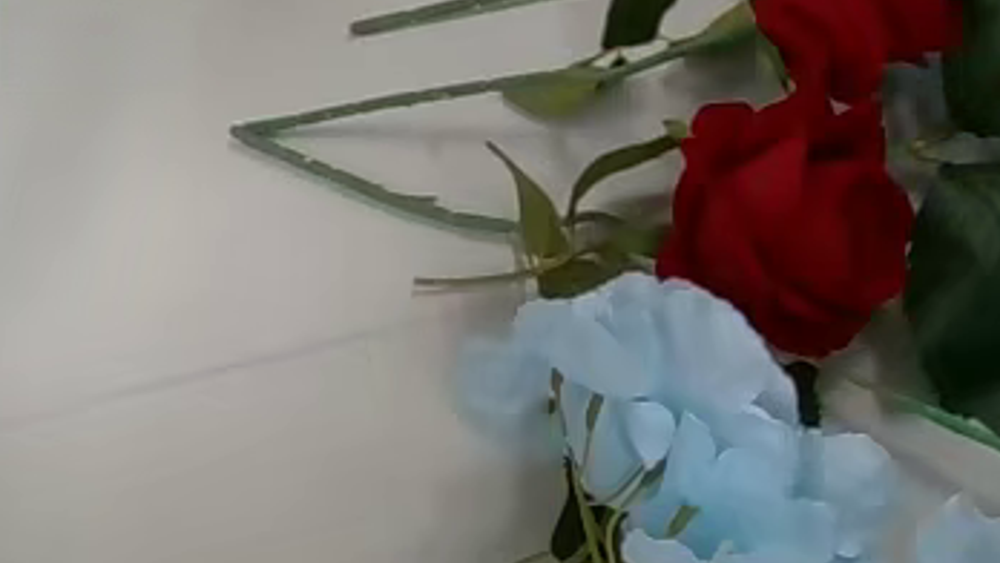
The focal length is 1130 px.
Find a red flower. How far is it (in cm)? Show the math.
Position in the image: (806, 222)
Edge pixels: (676, 192), (906, 244)
Size in the image = √((906 - 676)² + (244 - 192)²) = 236 px
True size ≈ 8.0 cm
Depth = focal length × true size / size in the image = 1130 × 8.0 / 236 = 38.3 cm
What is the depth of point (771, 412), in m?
0.331
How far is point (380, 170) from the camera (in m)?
0.502
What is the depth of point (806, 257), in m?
0.359
